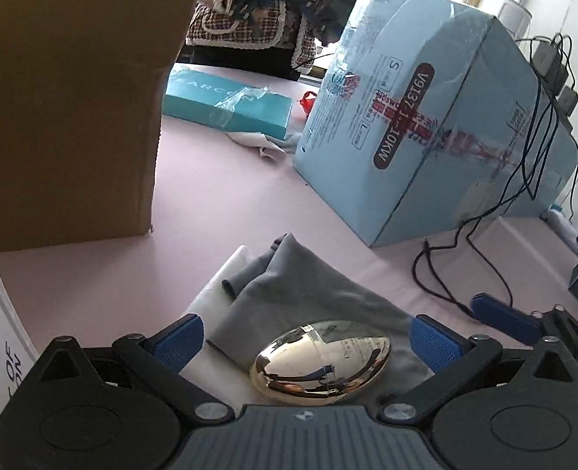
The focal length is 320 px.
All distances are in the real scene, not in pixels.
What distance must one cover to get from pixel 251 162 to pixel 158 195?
6.13 inches

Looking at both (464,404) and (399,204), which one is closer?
(464,404)

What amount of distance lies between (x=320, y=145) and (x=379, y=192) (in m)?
0.106

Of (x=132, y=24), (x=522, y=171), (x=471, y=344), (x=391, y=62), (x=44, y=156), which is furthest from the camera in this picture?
(x=522, y=171)

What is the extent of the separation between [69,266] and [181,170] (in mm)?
185

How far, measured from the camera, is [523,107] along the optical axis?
338 millimetres

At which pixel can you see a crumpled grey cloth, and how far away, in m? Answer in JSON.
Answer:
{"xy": [304, 287], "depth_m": 0.238}

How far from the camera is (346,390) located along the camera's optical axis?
0.566ft

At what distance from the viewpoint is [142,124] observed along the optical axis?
186 mm

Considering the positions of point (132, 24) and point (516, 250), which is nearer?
point (132, 24)

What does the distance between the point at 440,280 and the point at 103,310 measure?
34.3cm

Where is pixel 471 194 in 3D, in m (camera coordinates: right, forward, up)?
(0.272, 0.427, 0.062)

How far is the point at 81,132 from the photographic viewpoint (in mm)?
165

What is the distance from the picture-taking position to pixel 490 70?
9.56 inches

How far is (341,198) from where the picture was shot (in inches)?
14.82

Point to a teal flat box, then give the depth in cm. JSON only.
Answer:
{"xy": [227, 102], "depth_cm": 46.8}

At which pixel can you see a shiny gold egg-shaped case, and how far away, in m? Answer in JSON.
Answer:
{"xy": [321, 363], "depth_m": 0.177}

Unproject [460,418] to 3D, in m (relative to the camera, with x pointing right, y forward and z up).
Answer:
(0.035, 0.052, -0.038)

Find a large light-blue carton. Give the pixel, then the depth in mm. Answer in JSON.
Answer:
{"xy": [412, 111], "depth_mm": 279}

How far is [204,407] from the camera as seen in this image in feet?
0.206

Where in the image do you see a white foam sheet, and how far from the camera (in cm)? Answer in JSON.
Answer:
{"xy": [218, 287], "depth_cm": 24.2}

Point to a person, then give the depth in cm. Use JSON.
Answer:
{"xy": [269, 32], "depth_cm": 78.9}

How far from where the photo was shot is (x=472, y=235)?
504 mm
